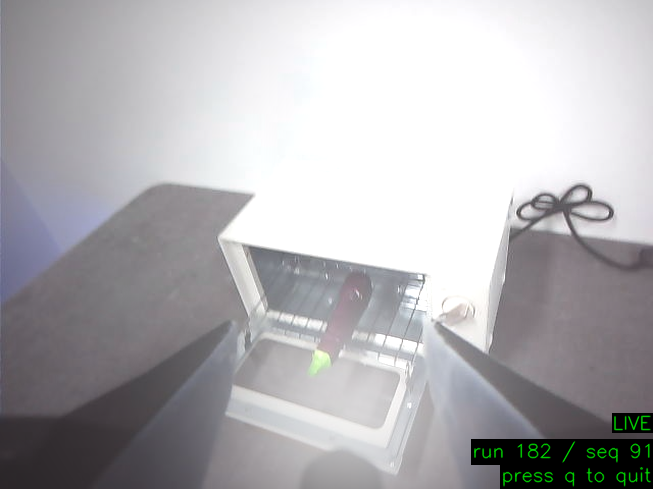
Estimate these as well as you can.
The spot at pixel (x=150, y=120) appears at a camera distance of 1088 millimeters.
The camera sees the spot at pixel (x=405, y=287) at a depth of 699 millimeters.
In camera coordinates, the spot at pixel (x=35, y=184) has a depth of 1457 millimeters.
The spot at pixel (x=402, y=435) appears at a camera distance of 563 millimeters.
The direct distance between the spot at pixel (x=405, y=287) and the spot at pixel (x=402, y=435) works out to 218 millimeters.
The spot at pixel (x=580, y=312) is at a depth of 700 millimeters.
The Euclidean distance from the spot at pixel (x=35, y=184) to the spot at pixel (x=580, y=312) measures 1548 millimeters.
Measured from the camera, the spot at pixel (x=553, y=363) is 639 millimeters away.
